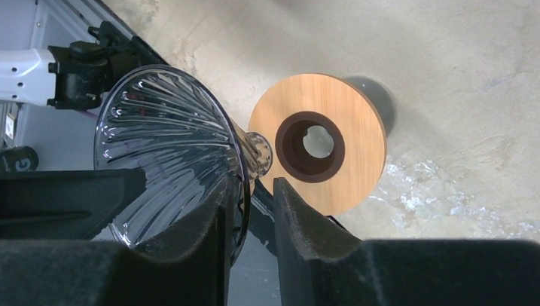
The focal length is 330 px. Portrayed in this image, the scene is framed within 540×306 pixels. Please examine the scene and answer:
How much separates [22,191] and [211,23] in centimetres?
36.0

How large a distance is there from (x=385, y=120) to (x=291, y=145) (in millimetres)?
146

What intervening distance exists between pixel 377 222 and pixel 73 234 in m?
0.343

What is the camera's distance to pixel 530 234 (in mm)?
339

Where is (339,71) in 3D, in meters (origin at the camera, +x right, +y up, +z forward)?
(0.081, 0.095, 0.387)

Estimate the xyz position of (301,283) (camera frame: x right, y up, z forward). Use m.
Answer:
(0.006, -0.024, 0.061)

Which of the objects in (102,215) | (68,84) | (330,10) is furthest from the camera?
(68,84)

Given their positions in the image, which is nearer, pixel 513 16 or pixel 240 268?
pixel 513 16

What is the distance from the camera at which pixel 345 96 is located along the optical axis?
248mm

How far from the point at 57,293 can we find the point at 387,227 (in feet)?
1.375

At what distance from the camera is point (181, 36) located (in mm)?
484

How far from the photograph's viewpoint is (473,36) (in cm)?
31.8

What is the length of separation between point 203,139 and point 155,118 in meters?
0.029

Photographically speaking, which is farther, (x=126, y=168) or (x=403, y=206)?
(x=403, y=206)

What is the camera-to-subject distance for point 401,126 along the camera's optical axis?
371 mm

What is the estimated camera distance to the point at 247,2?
0.420 meters

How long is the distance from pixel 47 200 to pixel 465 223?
389 millimetres

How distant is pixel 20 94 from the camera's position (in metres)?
0.381

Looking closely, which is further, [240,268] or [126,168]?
[240,268]

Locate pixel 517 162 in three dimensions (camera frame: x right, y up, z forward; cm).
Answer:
(24.3, -0.9, 32.8)

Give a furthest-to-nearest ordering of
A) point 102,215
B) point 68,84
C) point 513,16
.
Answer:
1. point 68,84
2. point 513,16
3. point 102,215

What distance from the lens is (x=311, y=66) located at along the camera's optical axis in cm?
40.1

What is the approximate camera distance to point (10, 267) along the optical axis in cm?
3.2
